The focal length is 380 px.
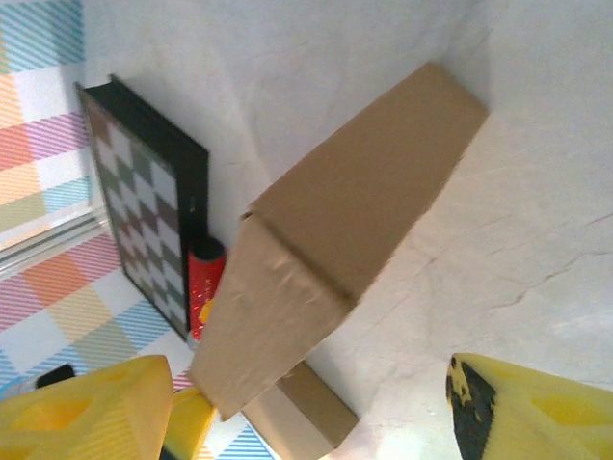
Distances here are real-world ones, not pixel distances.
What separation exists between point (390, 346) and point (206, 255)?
224 millimetres

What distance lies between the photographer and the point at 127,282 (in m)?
0.809

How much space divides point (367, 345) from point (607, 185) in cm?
23.1

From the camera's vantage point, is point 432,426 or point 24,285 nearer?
point 432,426

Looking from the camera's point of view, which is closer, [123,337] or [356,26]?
[356,26]

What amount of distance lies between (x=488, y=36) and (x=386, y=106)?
0.210ft

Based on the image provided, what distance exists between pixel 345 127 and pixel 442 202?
0.110 m

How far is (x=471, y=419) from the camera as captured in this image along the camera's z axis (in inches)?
3.18

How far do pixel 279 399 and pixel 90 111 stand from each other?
0.392 meters

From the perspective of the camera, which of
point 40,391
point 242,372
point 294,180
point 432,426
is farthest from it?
point 432,426

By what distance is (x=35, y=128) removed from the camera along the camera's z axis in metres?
0.516

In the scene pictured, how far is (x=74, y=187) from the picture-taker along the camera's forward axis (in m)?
0.692

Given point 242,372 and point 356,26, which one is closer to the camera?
point 242,372

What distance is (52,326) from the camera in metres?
0.715

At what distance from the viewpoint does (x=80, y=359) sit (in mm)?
712

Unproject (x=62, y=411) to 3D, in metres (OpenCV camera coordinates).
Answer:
(-0.047, 0.035, 0.071)

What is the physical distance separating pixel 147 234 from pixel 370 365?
0.316m

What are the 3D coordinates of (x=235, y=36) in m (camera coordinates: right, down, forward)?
(-0.052, -0.142, 0.275)

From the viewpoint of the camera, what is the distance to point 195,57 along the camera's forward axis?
12.51 inches

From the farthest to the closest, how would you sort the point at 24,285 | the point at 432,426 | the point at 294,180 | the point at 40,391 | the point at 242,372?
the point at 24,285 → the point at 432,426 → the point at 242,372 → the point at 294,180 → the point at 40,391

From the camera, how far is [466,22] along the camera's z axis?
0.572 ft

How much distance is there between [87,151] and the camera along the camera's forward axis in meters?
0.630

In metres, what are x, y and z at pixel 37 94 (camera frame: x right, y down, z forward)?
(-0.343, -0.172, 0.474)
